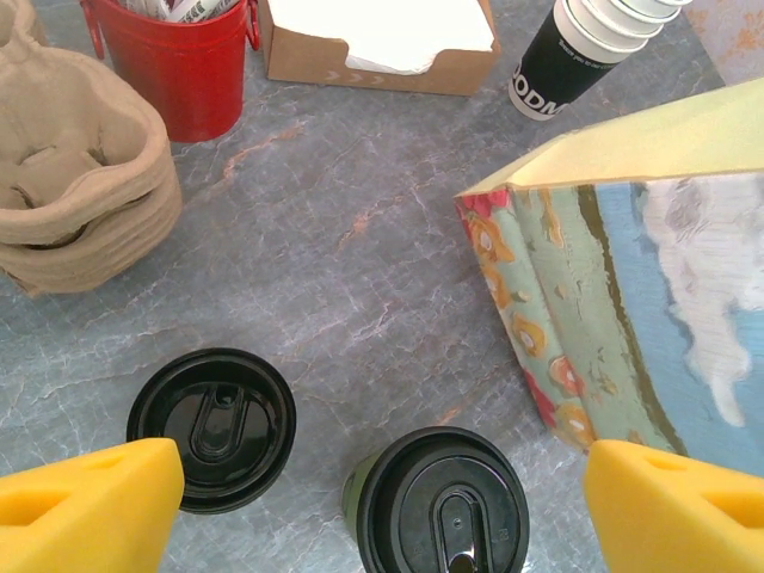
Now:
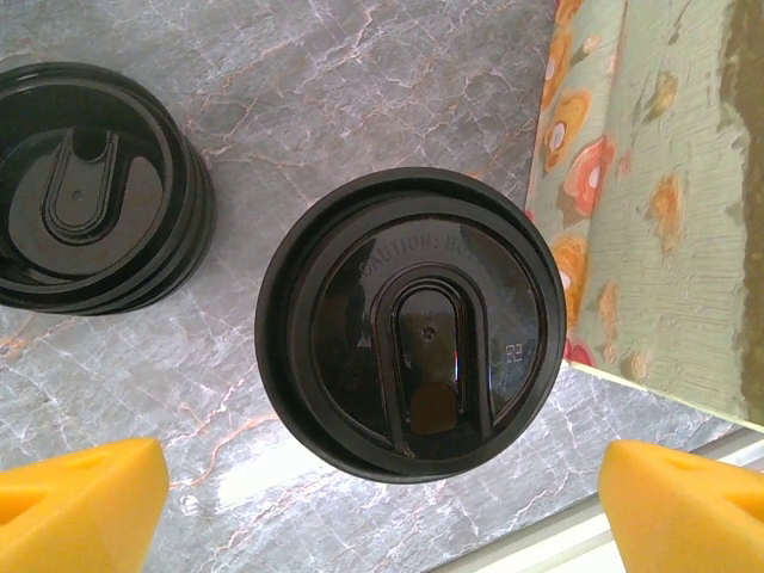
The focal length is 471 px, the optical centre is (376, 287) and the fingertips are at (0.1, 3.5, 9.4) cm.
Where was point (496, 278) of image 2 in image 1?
[490, 489]
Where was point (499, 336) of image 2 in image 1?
[495, 523]
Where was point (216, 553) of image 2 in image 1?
out of view
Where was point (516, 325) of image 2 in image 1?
[503, 517]
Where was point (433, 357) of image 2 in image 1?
[460, 538]
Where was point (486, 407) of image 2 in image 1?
[491, 569]
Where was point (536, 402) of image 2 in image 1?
[519, 564]
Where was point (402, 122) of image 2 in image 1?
[407, 374]
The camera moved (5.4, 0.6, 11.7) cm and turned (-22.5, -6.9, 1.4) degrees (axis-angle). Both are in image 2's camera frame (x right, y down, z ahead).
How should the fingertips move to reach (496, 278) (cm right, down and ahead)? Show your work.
Match in image 1: (490, 489)
Lens distortion: small
With the camera's turn undone = (490, 489) rotated by (22.5, 6.9, -1.4) degrees = (543, 293)
Disparity in x = 543 - 496 = 47 px
Pixels from centre = 543 - 376 = 167 px
Depth = (focal length * move right - pixels from centre * move ahead) / disparity = (471 * 5.4 - 167 * 11.7) / 47 = (2543.4 - 1953.9) / 47 = 589.5 / 47 = 12.5 cm
Right of the camera = (x - centre x) * depth / focal length = (496 - 376) * 12.5 / 471 = 3.2 cm
Down from the camera = (y - centre y) * depth / focal length = (278 - 287) * 12.5 / 471 = -0.2 cm
From the fingertips = (right, down, depth) - fingertips = (3.2, -0.2, 12.5) - (0.1, 3.5, 9.4) = (3.1, -3.7, 3.1) cm
Between the fingers? no
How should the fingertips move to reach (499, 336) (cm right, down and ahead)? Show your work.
Match in image 1: (495, 523)
Lens distortion: small
With the camera's turn undone = (495, 523) rotated by (22.5, 6.9, -1.4) degrees = (545, 322)
Disparity in x = 545 - 499 = 46 px
Pixels from centre = 545 - 376 = 169 px
Depth = (focal length * move right - pixels from centre * move ahead) / disparity = (471 * 5.4 - 169 * 11.7) / 46 = (2543.4 - 1977.3) / 46 = 566.1 / 46 = 12.3 cm
Right of the camera = (x - centre x) * depth / focal length = (499 - 376) * 12.3 / 471 = 3.2 cm
Down from the camera = (y - centre y) * depth / focal length = (336 - 287) * 12.3 / 471 = 1.3 cm
From the fingertips = (right, down, depth) - fingertips = (3.2, 1.3, 12.3) - (0.1, 3.5, 9.4) = (3.1, -2.2, 2.9) cm
Between the fingers? no
